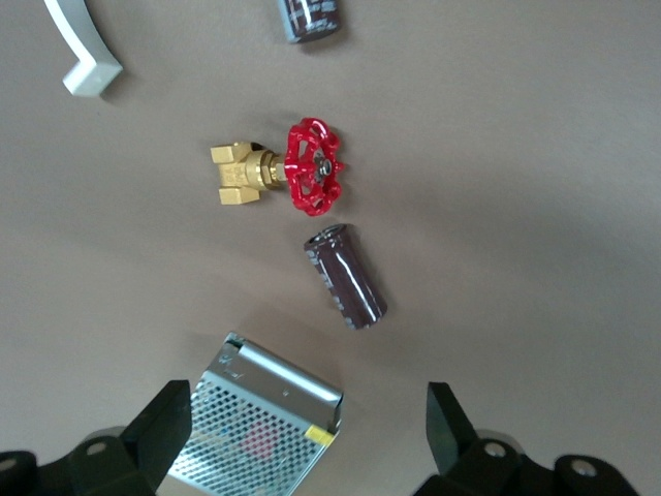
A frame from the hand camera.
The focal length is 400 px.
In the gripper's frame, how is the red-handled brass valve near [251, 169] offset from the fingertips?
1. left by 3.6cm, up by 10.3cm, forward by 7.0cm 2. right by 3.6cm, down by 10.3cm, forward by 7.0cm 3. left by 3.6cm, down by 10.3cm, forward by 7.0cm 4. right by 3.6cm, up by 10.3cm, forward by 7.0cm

1. left by 3.6cm, up by 10.3cm, forward by 7.0cm

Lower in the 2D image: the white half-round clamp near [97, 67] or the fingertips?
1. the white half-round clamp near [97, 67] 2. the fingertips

2. the fingertips

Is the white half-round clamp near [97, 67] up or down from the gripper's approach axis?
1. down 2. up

2. up

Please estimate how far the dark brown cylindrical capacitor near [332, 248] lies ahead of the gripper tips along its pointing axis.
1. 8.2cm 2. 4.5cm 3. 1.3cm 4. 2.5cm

1. 8.2cm

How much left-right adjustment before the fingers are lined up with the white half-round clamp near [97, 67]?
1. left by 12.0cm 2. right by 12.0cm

1. left by 12.0cm

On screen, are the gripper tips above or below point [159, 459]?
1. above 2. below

1. above

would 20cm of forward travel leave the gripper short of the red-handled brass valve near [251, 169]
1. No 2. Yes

1. No

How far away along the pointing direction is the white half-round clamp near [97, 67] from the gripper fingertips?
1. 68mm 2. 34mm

1. 68mm

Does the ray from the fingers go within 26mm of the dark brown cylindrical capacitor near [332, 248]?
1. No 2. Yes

1. No

